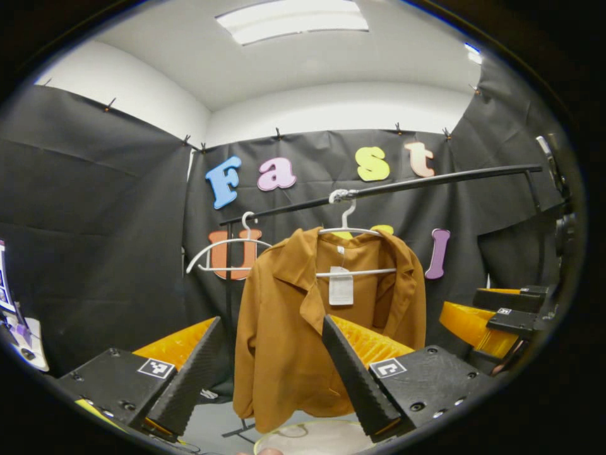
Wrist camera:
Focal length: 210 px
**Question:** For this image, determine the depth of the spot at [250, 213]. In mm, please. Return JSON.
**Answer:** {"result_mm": 555}

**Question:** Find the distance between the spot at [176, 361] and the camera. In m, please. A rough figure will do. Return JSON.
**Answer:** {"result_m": 0.07}

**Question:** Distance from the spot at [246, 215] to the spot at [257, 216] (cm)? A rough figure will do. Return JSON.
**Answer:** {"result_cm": 3}

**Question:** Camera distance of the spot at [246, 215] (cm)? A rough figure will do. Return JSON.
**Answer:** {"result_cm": 55}

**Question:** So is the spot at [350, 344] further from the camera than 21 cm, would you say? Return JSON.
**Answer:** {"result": false}

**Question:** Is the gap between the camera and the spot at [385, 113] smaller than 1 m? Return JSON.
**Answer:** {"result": false}

